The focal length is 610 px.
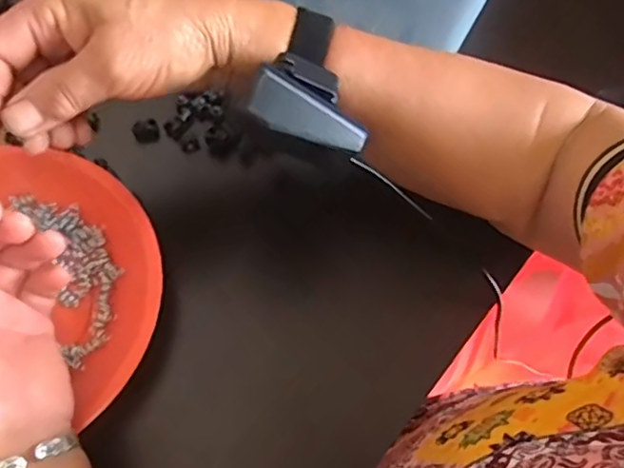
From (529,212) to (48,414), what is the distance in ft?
0.886

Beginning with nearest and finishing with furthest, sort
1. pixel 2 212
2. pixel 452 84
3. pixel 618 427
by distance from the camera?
pixel 618 427 → pixel 2 212 → pixel 452 84

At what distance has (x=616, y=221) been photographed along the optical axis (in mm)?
272

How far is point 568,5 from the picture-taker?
555mm

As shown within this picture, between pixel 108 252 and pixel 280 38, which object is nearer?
pixel 280 38

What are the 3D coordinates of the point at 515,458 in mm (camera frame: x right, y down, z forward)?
(80, 89, 239)

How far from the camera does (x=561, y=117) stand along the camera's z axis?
333 mm

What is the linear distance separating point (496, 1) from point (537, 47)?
0.199 ft

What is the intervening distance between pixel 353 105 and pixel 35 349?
0.665ft

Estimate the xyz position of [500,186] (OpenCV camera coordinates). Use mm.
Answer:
(105, -26, 339)

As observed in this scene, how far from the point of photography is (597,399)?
0.806 feet

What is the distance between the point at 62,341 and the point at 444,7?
1.066 feet

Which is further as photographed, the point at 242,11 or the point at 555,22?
the point at 555,22

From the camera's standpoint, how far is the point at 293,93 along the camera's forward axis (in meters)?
0.293

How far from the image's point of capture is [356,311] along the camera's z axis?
1.671ft

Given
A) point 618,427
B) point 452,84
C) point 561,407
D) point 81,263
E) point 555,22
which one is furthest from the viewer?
point 555,22

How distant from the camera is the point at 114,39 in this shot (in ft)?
0.914

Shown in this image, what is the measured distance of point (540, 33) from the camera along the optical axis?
1.921 ft

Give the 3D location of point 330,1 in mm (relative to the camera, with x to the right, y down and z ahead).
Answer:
(14, -176, 460)

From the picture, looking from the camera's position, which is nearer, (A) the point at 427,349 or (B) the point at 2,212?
(B) the point at 2,212

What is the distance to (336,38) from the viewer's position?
1.048 feet

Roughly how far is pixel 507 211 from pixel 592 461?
16.6 cm

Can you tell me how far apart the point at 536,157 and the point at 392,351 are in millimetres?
231
